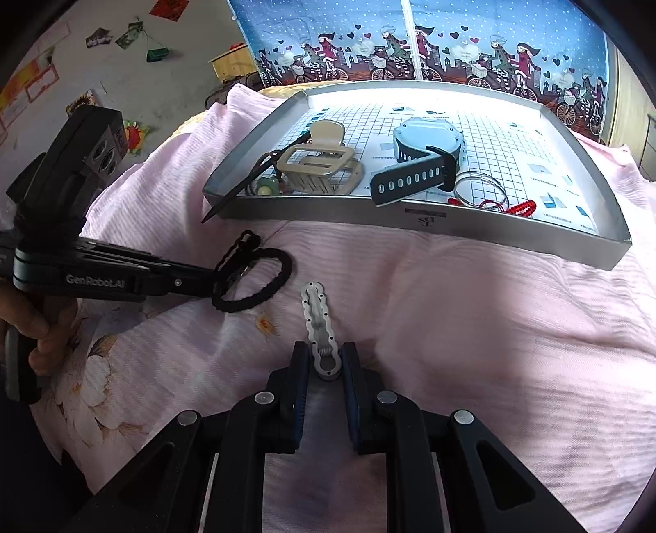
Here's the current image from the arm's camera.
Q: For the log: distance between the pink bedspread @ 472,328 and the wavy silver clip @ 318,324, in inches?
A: 2.9in.
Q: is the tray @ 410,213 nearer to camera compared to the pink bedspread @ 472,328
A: No.
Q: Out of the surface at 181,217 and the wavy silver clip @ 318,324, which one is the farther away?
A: The surface at 181,217.
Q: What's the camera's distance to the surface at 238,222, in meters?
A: 0.199m.
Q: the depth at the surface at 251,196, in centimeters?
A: 16.9cm.
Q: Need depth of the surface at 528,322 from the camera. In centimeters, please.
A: 9.3cm.
